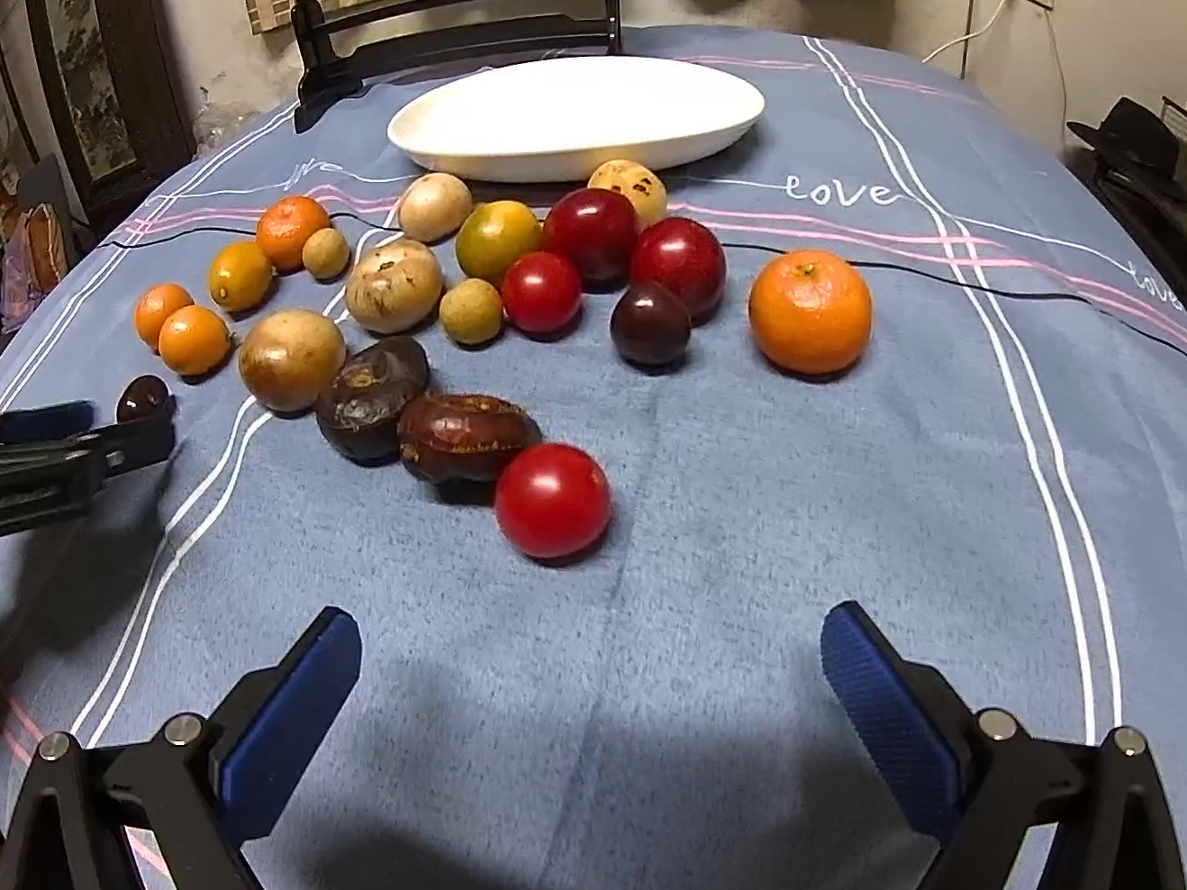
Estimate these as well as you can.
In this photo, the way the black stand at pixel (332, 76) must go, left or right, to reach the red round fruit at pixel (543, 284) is right.
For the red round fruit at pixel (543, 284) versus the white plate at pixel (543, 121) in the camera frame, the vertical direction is down.
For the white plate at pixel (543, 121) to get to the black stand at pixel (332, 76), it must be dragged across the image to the left.
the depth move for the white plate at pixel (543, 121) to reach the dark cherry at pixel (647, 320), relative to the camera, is closer
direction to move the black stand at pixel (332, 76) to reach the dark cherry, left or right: right
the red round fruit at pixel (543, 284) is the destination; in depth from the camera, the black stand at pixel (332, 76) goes closer
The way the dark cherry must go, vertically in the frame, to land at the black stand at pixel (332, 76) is up.
